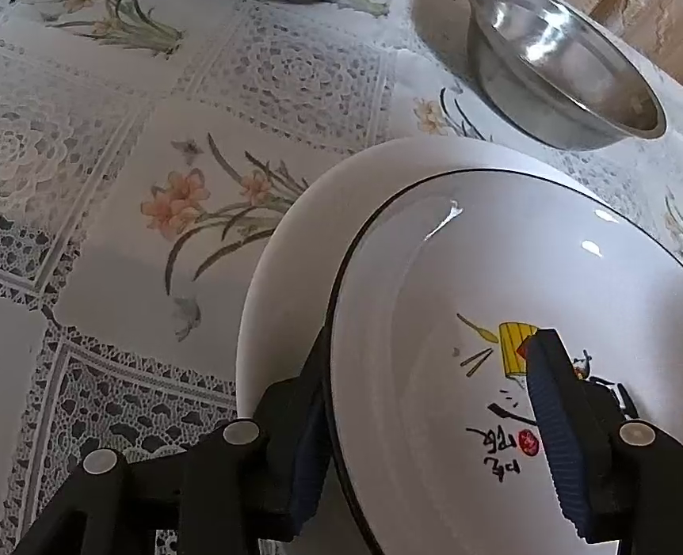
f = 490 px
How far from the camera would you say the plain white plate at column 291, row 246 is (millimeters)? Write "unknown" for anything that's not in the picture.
131
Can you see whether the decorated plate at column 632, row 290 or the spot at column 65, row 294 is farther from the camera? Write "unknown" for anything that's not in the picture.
decorated plate at column 632, row 290
